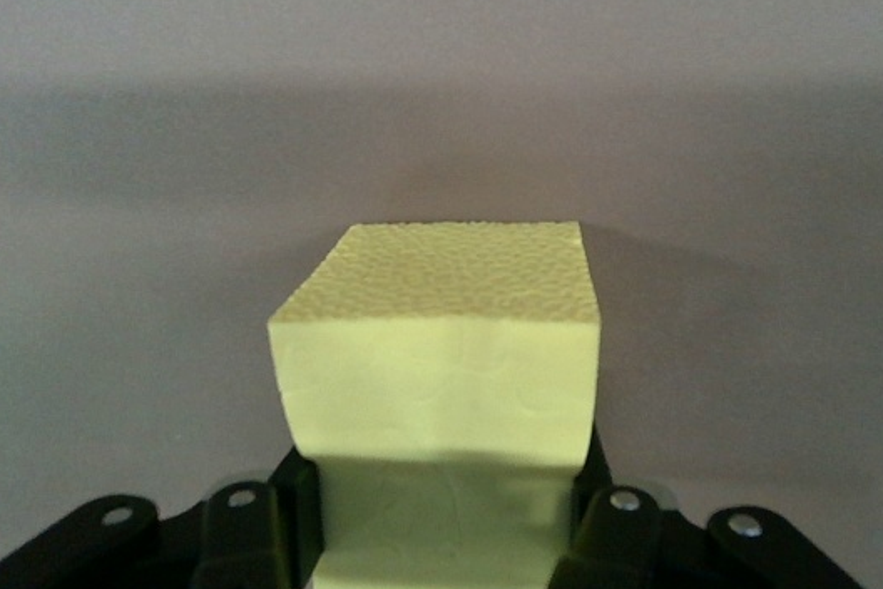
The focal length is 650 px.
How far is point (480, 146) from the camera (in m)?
0.162
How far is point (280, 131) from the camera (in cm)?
16.4
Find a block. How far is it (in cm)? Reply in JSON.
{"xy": [435, 347], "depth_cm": 11.4}
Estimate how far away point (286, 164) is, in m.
0.167
